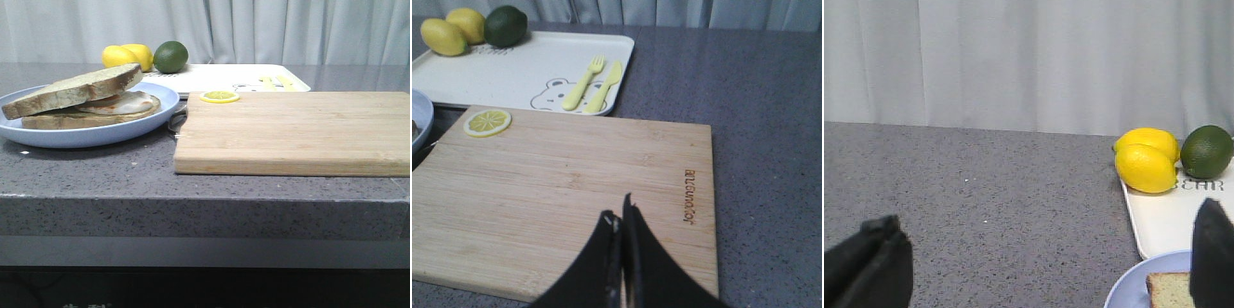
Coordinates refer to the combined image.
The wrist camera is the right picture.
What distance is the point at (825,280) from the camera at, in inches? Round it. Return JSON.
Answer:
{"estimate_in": 3}
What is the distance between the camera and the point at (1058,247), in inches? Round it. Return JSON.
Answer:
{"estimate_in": 19}
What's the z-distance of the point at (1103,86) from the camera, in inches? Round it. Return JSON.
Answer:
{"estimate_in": 29}
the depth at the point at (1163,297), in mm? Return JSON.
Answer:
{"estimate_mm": 360}
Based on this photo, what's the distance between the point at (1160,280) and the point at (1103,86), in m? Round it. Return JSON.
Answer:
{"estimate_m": 0.42}
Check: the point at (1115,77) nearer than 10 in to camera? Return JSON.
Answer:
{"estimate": false}
